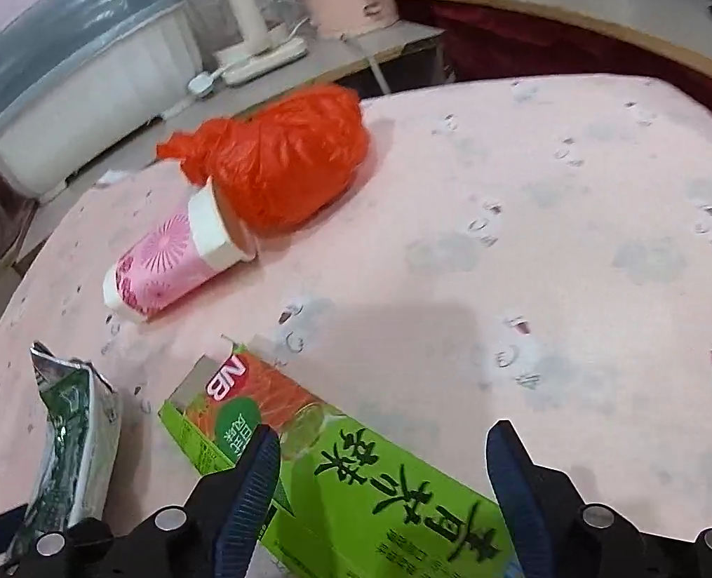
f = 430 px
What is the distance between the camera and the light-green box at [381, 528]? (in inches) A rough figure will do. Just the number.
4
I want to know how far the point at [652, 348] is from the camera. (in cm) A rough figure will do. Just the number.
14
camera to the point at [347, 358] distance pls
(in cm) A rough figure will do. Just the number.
18
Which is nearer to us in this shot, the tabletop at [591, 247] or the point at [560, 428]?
point at [560, 428]
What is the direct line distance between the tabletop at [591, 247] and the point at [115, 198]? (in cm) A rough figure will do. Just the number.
44
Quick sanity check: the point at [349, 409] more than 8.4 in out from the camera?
nope
